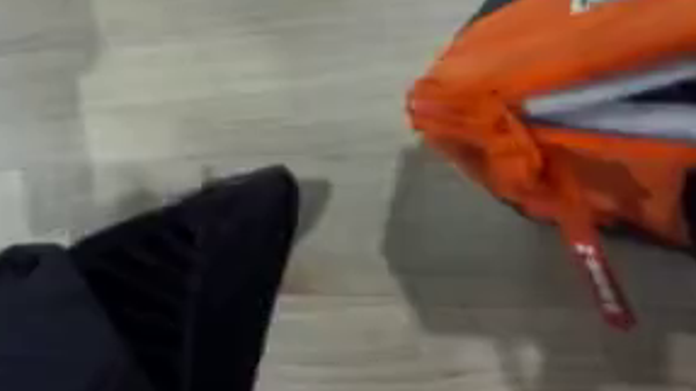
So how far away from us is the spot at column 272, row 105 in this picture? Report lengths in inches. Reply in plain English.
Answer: The distance from the camera to the spot at column 272, row 105 is 12.5 inches.
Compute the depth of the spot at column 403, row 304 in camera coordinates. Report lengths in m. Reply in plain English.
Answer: From where the picture was taken, the spot at column 403, row 304 is about 0.300 meters away.
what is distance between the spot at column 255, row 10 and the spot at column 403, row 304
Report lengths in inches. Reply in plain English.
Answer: Measured in 3D, the distance from the spot at column 255, row 10 to the spot at column 403, row 304 is 4.5 inches.
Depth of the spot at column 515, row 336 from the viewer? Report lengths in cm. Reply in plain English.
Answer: The estimated depth of the spot at column 515, row 336 from the camera is 28.3 centimeters.
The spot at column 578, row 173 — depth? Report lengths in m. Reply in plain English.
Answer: Measured from the camera, the spot at column 578, row 173 is 0.195 meters away.
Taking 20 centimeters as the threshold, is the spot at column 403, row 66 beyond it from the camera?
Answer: Yes.
